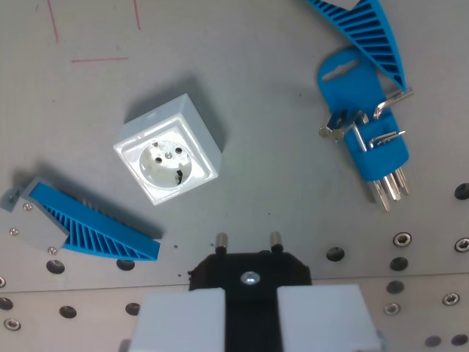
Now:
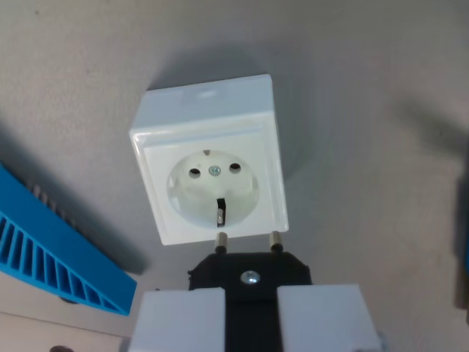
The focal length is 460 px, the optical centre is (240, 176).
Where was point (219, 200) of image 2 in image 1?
[177, 172]
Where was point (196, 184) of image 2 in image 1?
[161, 166]
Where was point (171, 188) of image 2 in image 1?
[145, 171]
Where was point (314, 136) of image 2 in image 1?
[226, 119]
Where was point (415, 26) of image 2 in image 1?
[253, 41]
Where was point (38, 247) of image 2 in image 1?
[91, 230]
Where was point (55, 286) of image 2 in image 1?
[108, 252]
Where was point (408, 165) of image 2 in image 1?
[290, 119]
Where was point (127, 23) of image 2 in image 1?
[100, 91]
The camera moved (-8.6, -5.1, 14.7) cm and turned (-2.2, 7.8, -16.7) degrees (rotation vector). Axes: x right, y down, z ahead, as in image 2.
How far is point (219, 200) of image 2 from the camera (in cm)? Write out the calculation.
Same point in image 1: (177, 172)
Lens distortion: small
Corrected for the turn = (177, 172) rotated by (2.2, -7.8, 16.7) degrees = (119, 126)
Shift in x = 119 - 219 = -100 px
Pixels from centre = 119 - 240 = -121 px
Depth = (focal length · move right - pixels from centre · move ahead) / shift = (460 · (-8.6) - (-121) · 14.7) / (-100) = (-3956 - (-1778.7)) / (-100) = -2177.3 / (-100) = 21.8 cm
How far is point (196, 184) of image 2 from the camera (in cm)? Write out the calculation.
Same point in image 1: (161, 166)
Lens distortion: small
Corrected for the turn = (161, 166) rotated by (2.2, -7.8, 16.7) degrees = (104, 116)
Shift in x = 104 - 196 = -92 px
Pixels from centre = 104 - 240 = -136 px
Depth = (focal length · move right - pixels from centre · move ahead) / shift = (460 · (-8.6) - (-136) · 14.7) / (-92) = (-3956 - (-1999.2)) / (-92) = -1956.8 / (-92) = 21.3 cm
